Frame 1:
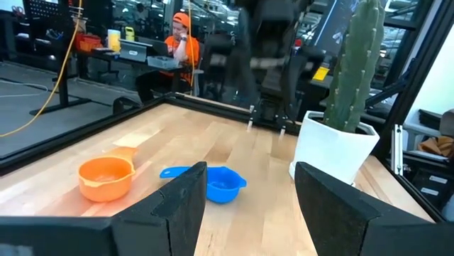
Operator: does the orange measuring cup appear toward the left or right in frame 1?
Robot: left
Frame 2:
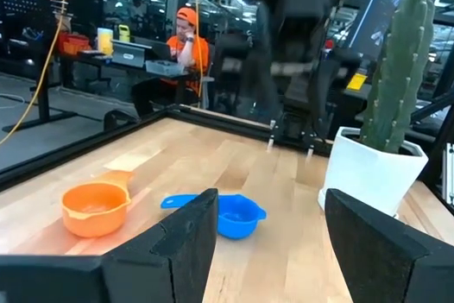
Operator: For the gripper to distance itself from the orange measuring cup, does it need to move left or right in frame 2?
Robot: right
